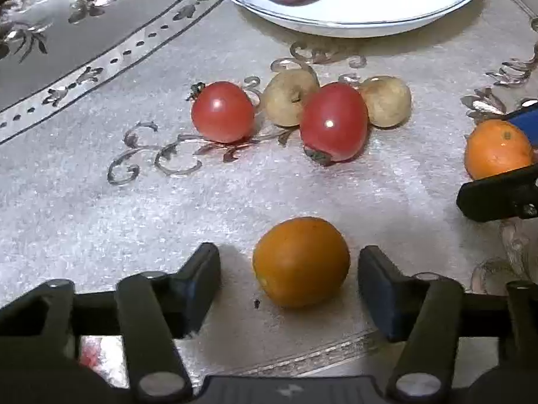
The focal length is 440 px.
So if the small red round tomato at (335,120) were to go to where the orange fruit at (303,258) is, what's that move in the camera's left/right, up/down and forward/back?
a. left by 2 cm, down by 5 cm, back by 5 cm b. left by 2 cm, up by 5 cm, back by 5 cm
a. left by 2 cm, down by 5 cm, back by 5 cm
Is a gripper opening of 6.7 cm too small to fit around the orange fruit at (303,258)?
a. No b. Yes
a. No
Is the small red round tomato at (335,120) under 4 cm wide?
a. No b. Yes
b. Yes
